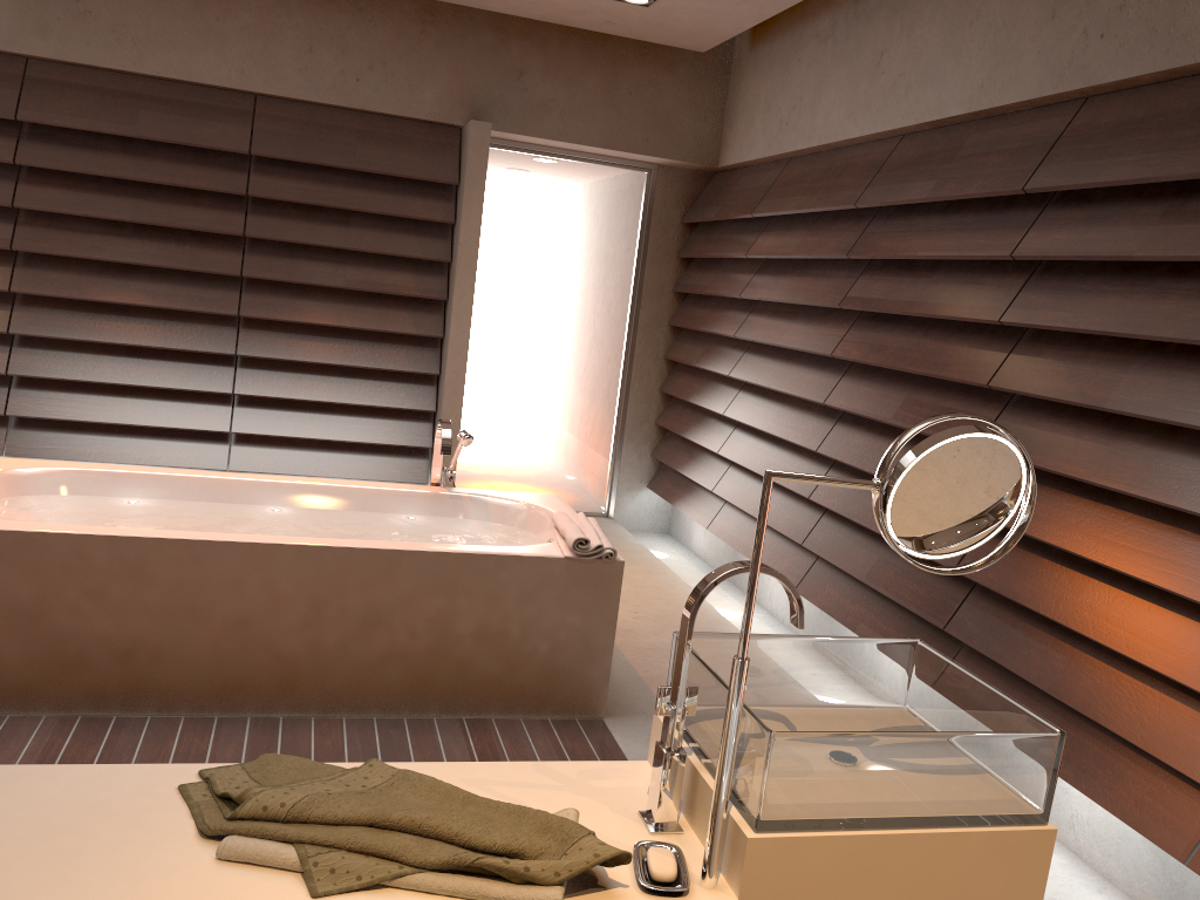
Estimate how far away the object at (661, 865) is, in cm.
124.2
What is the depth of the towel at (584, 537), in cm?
323.1
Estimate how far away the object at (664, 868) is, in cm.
124.2
